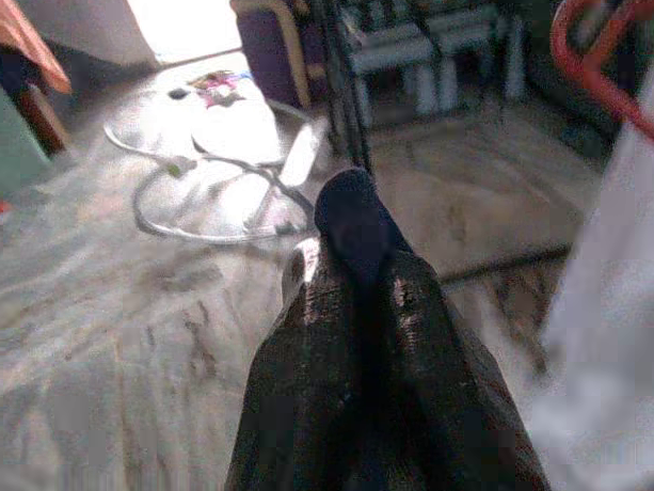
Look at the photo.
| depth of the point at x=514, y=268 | 979 millimeters |
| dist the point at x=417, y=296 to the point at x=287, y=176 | 1061 millimeters |
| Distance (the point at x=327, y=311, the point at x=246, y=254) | 1113 millimeters |
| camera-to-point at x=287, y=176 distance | 1107 millimeters |
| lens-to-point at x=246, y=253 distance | 1161 millimeters |
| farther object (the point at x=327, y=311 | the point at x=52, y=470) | the point at x=52, y=470 |
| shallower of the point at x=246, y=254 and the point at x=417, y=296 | the point at x=417, y=296 |
